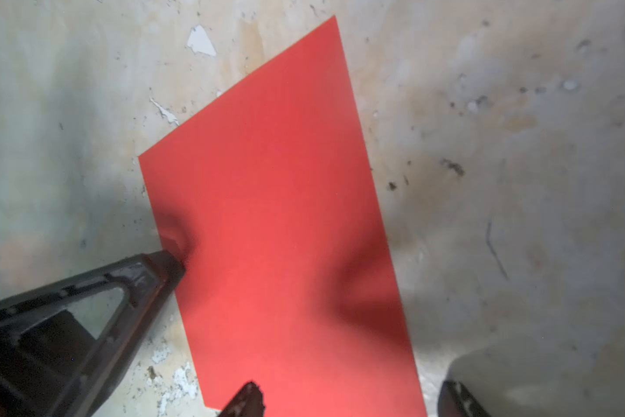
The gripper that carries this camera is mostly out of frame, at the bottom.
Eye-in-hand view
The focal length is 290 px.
To be in line with the red sheet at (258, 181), the fingertips should slide 3.7 centimeters left.
The estimated depth of the red sheet from the camera is 12.4 centimeters.
The tool-frame vertical offset from the gripper line to the red sheet comes out to 5.0 centimeters up.
